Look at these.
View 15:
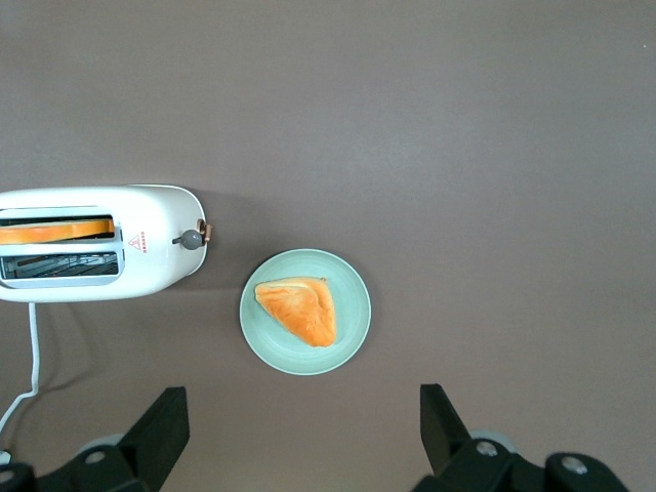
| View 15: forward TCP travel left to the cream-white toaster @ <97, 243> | 28.8 centimeters |
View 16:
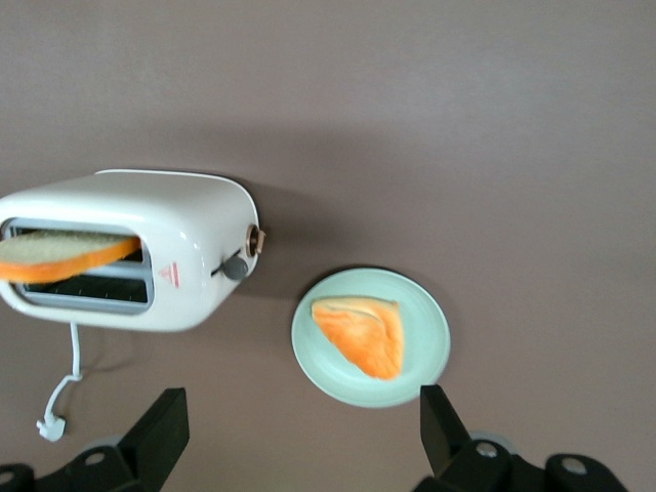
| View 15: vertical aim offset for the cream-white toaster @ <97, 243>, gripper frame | up 2.0 centimeters |
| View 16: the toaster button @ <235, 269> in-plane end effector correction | left 8.2 centimeters and up 0.4 centimeters |
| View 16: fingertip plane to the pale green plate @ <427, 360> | 34.2 centimeters |
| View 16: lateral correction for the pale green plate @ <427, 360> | right |
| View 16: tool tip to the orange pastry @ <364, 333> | 32.3 centimeters |
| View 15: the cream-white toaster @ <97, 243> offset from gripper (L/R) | left 25.5 centimeters |
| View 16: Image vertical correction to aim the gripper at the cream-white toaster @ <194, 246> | up |
